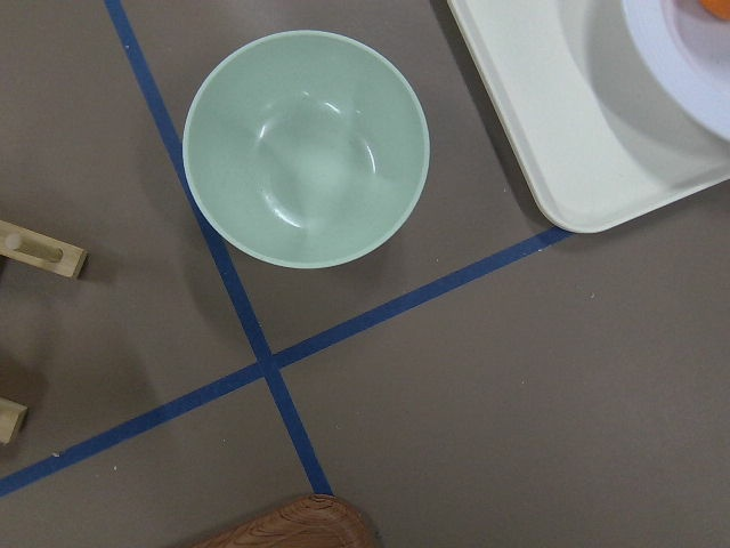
Determine whether the point at (686,305) is located at a distance greater than 0.5 metres from the camera. Return a boolean.
=> false
Determine whether the point at (676,217) is located at a distance greater than 0.5 metres from the camera. Return a boolean.
=> false
Determine whether the point at (248,391) is located at a distance greater than 0.2 metres from the camera. Return a boolean.
=> true
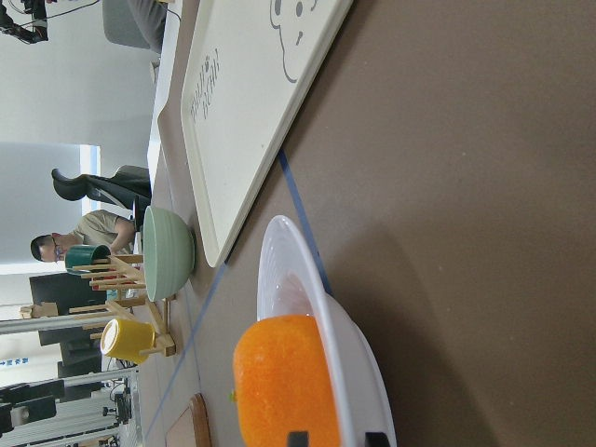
Determine whether the point at (390,80) is located at a distance greater than 0.4 metres from the camera. Return a boolean.
=> false
Determine whether the point at (338,48) is located at a distance greater than 0.5 metres from the camera. Return a boolean.
=> false
Determine whether the point at (486,216) is located at a distance greater than 0.11 metres from the camera. Return a boolean.
=> true
